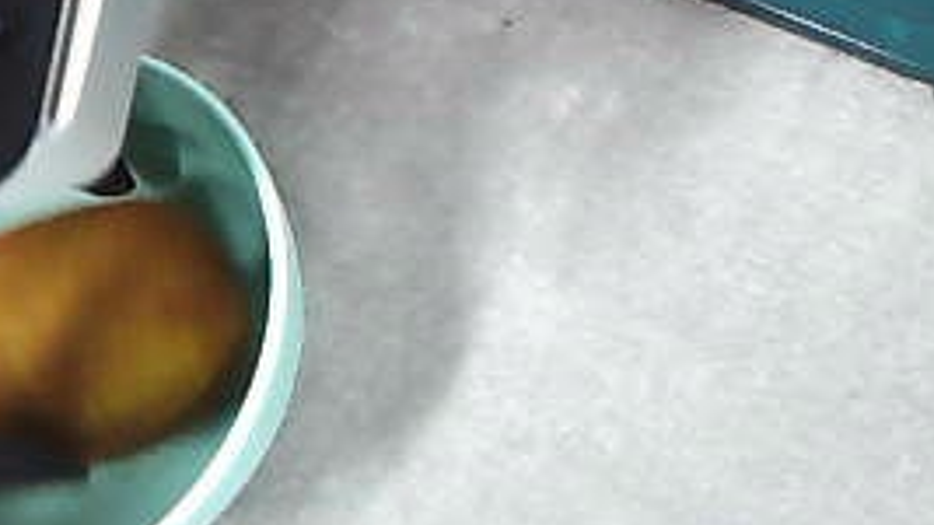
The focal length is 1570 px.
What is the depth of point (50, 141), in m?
0.206
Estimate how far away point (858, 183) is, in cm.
35.5
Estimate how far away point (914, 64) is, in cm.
35.8
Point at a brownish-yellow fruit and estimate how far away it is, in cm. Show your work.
Position in the image: (89, 330)
Edge pixels: (29, 225), (155, 439)
Size in the image = sqrt((155 - 29)^2 + (439 - 225)^2) = 248 px
Physical size: about 5.4 cm
Distance = focal length * physical size / size in the image = 1570 * 5.4 / 248 = 34.2 cm
